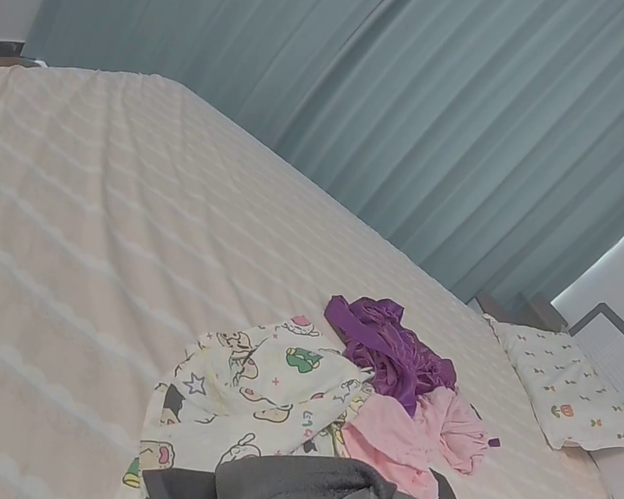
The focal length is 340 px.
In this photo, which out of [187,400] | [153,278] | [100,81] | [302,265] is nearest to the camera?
[187,400]

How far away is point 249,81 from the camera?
5.057 ft

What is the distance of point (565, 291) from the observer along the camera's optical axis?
1.54m

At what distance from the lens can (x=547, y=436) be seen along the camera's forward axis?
2.426ft

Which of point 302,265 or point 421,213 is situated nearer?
point 302,265

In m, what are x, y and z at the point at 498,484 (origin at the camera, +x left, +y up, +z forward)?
(-0.332, -0.424, 0.470)

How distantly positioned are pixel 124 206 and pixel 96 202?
4.2cm

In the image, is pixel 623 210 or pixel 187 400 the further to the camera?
pixel 623 210

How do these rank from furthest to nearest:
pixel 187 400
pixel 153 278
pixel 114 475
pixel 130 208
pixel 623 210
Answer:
1. pixel 623 210
2. pixel 130 208
3. pixel 153 278
4. pixel 187 400
5. pixel 114 475

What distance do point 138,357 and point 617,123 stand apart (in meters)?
2.01

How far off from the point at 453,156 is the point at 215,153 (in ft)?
3.49

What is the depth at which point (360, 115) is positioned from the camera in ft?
4.95

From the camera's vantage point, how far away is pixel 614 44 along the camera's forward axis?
1.14 m

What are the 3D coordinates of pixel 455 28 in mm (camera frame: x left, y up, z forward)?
(-560, 979, 1308)

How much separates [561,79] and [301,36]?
1161 mm

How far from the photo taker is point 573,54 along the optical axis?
3.983ft

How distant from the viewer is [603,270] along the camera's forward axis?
138.1 cm

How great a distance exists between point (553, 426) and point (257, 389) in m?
0.94

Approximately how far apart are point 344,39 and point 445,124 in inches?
22.36

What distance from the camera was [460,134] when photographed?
4.762 ft

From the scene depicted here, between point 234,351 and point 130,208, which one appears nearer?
point 234,351

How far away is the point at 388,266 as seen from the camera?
1.07 m

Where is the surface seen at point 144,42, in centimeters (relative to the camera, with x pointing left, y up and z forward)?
(83.5, 102.4, 156.0)
